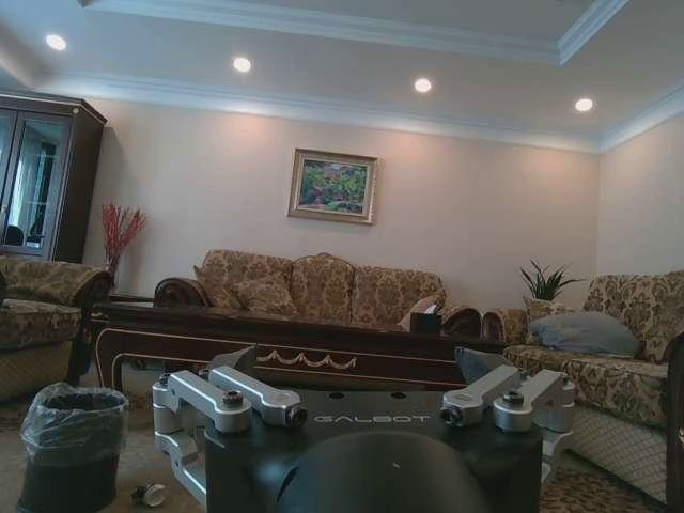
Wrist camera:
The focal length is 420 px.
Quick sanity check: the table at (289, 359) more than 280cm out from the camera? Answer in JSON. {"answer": false}
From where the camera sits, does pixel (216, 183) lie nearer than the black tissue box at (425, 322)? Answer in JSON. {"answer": false}
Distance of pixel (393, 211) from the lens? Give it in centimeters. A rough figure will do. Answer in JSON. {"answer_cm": 392}
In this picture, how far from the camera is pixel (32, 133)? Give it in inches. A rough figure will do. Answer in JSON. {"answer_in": 135}
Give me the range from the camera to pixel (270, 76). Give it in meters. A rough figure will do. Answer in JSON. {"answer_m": 3.65}
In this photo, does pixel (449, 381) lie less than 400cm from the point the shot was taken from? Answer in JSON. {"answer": true}
